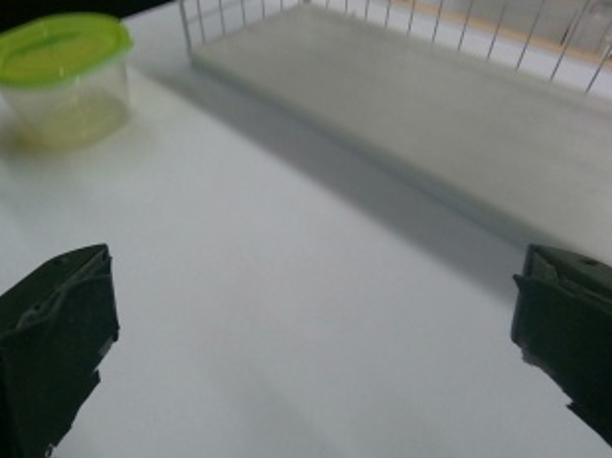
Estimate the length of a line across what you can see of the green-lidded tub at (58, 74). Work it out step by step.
Real size: about 8.4 cm
Opposite edges: (9, 102), (127, 55)
Size in pixels = sqrt((127 - 9)^2 + (102 - 55)^2) = 127 px
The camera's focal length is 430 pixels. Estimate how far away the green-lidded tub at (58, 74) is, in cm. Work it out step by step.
Distance from the camera = focal length * real size / size in pixels = 430 * 8.4 / 127 = 28.4 cm
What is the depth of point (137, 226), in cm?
26.3
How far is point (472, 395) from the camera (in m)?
0.184
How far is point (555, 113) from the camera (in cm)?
29.0
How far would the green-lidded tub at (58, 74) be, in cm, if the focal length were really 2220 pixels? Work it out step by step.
Distance from the camera = focal length * real size / size in pixels = 2220 * 8.4 / 127 = 146.8 cm
